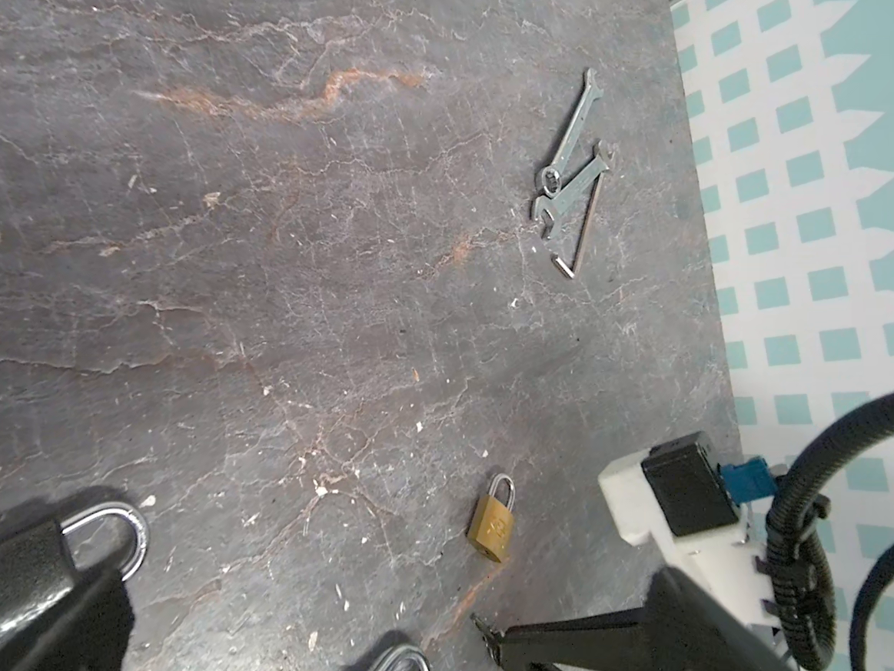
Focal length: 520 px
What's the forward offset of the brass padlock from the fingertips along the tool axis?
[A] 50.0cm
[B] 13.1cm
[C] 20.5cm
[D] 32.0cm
B
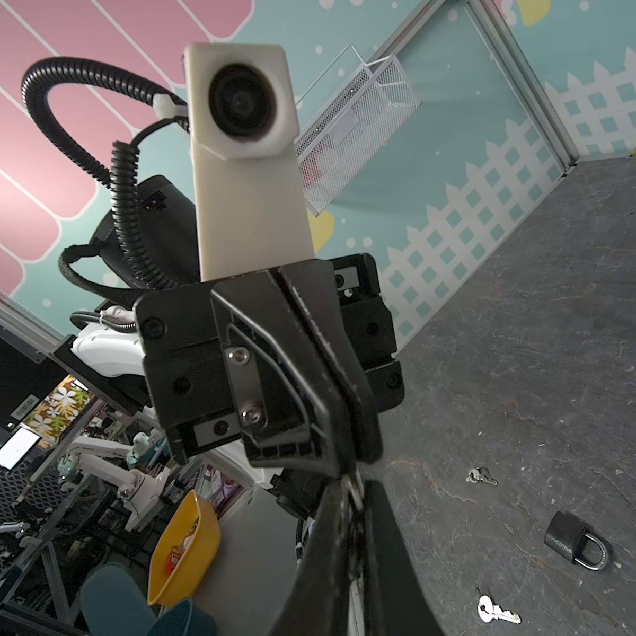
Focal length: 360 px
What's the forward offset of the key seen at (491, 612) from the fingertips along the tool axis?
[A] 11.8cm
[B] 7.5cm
A
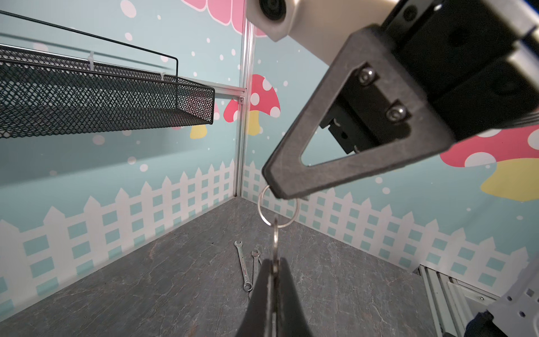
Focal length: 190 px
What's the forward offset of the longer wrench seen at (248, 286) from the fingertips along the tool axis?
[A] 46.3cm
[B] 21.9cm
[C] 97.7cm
B
